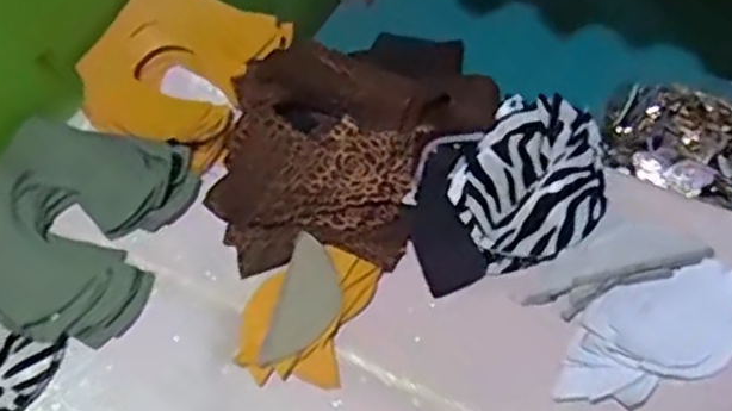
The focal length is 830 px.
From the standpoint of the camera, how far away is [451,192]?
0.667 meters

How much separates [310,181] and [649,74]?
0.422 meters

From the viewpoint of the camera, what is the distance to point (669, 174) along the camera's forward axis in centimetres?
77.3

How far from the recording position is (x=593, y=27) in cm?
92.7

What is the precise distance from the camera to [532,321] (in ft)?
1.953

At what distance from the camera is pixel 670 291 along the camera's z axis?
23.21 inches

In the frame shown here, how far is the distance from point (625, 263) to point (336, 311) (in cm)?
21.5

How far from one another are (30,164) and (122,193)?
0.237 ft

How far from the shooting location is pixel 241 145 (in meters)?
0.689

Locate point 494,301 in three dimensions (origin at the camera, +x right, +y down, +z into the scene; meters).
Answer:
(0.094, 0.071, 0.607)

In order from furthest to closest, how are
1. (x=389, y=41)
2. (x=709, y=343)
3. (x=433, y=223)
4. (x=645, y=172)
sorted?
(x=389, y=41) → (x=645, y=172) → (x=433, y=223) → (x=709, y=343)

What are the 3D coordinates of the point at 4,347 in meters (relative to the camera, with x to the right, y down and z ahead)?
(-0.255, 0.100, 0.604)

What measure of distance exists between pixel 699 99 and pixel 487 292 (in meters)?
0.330

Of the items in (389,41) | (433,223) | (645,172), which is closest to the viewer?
(433,223)

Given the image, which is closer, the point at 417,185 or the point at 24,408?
the point at 24,408

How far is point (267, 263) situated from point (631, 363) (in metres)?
0.275

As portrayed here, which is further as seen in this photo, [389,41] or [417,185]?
[389,41]

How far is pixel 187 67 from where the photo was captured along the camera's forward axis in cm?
73.7

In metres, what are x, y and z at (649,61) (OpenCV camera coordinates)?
(0.302, -0.154, 0.873)

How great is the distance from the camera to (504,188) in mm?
616

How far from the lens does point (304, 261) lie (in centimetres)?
62.5

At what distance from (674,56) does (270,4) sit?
442mm
